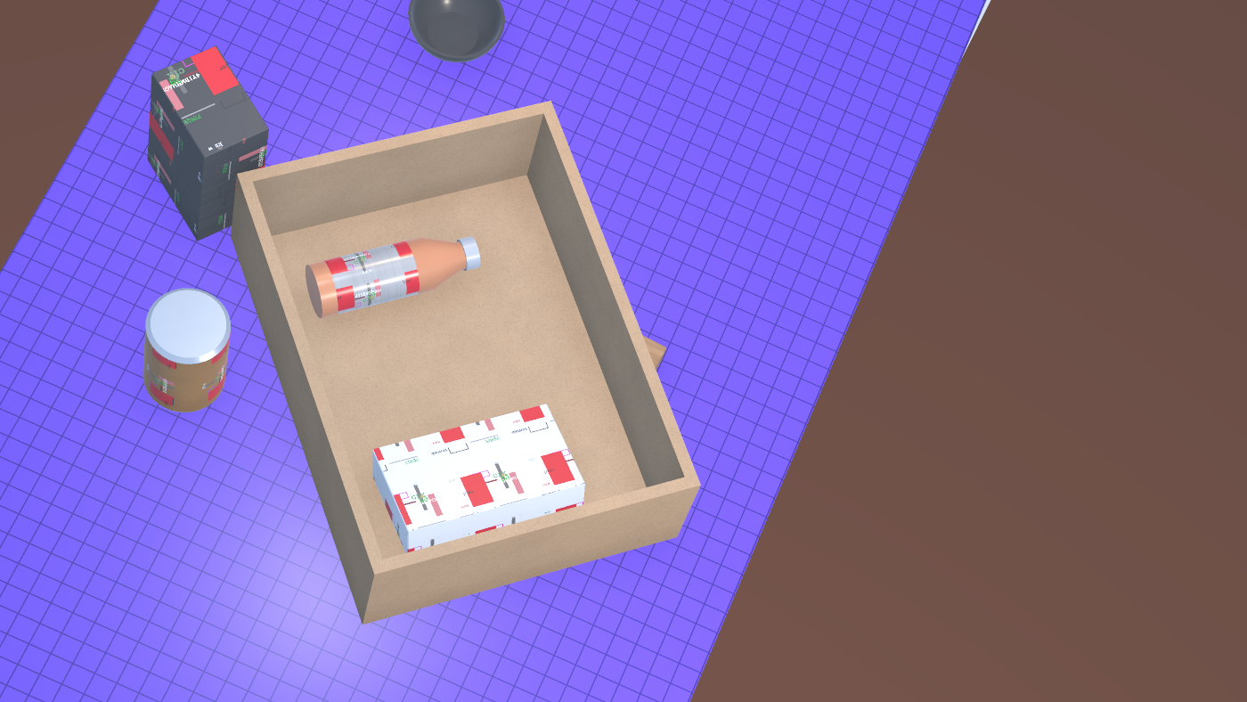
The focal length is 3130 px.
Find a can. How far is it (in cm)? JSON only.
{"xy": [186, 349], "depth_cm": 272.7}
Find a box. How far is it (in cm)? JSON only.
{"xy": [203, 138], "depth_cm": 276.4}
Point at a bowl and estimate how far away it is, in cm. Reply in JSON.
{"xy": [456, 27], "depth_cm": 303.8}
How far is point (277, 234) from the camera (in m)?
2.91
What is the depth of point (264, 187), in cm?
281.6
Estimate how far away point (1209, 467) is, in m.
4.03
